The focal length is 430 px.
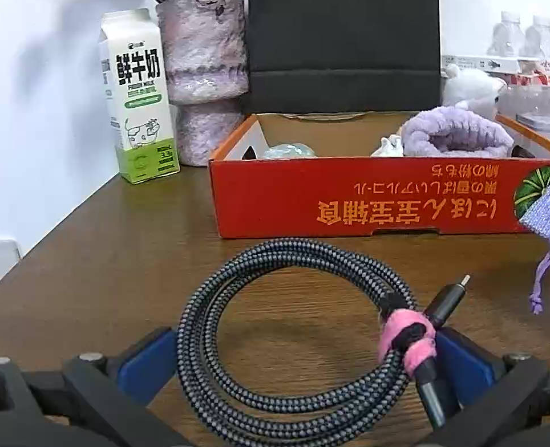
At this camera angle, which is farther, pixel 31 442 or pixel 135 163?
pixel 135 163

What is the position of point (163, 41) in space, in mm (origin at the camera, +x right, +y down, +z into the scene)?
(-156, -248, 533)

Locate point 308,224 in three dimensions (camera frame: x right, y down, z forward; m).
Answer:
(0.029, 0.001, 0.360)

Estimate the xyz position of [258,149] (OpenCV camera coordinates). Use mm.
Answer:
(-21, -89, 508)

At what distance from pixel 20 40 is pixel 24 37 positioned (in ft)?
0.04

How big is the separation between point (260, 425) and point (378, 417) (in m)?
0.04

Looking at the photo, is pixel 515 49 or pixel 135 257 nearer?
pixel 135 257

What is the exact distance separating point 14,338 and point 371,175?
11.92 inches

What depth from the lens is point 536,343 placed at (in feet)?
0.69

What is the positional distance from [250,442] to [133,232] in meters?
0.32

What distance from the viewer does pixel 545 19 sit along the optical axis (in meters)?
0.55

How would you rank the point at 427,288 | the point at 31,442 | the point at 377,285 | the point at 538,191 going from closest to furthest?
1. the point at 31,442
2. the point at 377,285
3. the point at 427,288
4. the point at 538,191

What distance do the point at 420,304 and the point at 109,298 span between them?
0.736 feet

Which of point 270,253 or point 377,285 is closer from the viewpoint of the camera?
point 377,285

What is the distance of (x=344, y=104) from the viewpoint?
0.55m

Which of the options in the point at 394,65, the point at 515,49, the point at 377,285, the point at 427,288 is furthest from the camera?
the point at 515,49

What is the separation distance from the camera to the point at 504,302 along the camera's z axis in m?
0.25

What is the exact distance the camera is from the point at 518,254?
0.31 metres

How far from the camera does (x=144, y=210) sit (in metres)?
0.47

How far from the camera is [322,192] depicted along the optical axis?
13.59 inches

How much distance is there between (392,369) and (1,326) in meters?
0.29

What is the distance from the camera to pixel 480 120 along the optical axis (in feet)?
1.10

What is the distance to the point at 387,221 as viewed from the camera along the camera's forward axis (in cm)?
35.0
